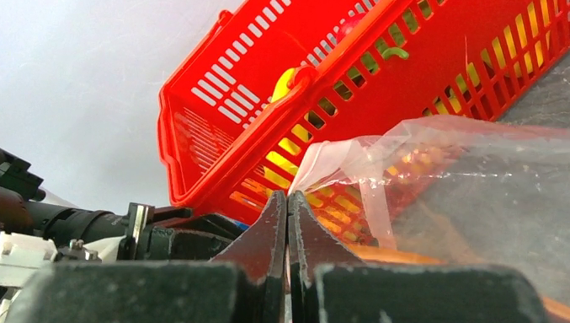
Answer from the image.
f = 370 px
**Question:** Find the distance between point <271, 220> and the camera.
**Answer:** ~10.8 cm

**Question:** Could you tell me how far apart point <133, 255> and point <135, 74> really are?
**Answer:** ~60.6 cm

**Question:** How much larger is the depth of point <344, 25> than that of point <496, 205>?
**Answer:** ~25.7 cm

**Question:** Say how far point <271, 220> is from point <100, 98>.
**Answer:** ~71.4 cm

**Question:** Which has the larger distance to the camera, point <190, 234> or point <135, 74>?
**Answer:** point <135, 74>

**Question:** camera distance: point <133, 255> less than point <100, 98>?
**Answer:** yep

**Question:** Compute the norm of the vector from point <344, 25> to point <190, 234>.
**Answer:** ~42.4 cm

